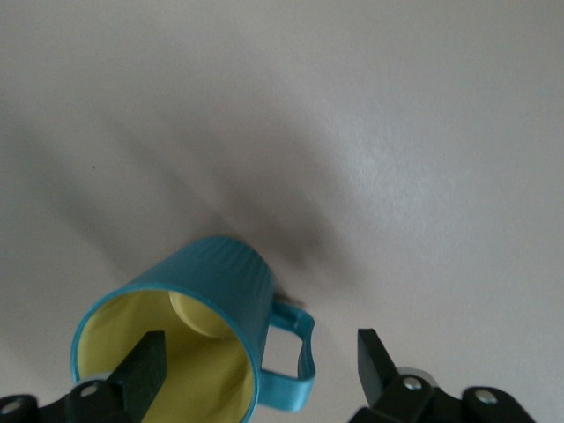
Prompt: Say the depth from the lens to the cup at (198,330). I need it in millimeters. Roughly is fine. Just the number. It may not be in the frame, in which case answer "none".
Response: 230

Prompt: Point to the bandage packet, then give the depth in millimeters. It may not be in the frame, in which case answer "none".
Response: none

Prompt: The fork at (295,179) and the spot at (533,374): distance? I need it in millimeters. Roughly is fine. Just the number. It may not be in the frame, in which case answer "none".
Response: none

